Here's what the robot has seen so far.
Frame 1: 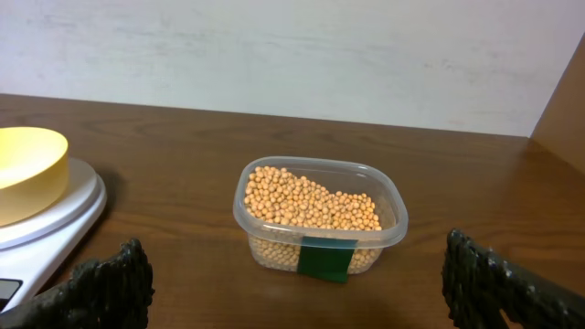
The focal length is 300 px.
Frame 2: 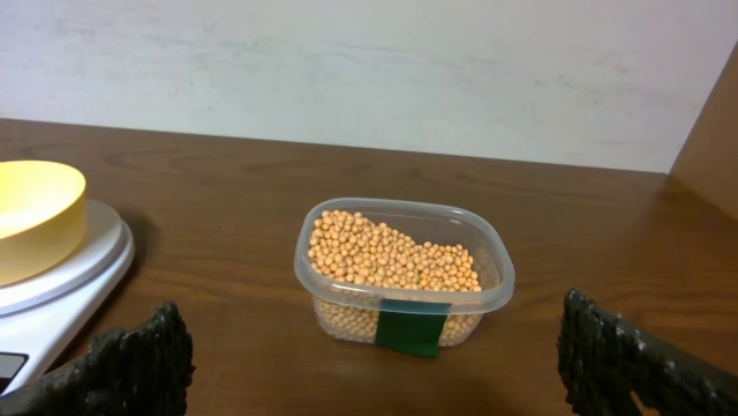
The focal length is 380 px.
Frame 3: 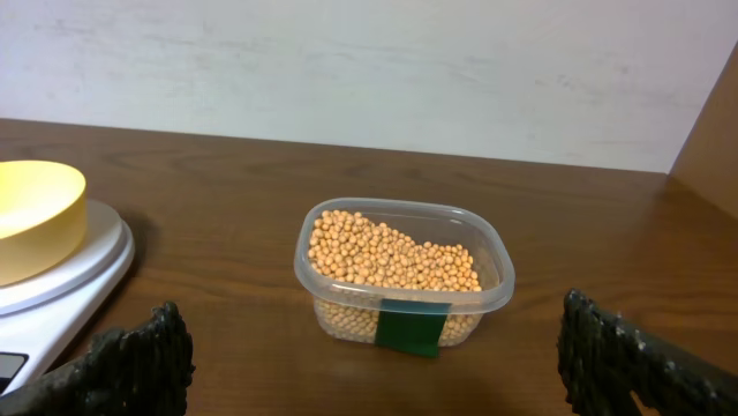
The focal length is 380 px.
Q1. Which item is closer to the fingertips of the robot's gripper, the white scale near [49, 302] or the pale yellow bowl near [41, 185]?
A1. The white scale.

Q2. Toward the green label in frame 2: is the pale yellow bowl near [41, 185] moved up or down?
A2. Down.

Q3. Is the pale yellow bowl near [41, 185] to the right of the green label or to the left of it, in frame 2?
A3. Left.

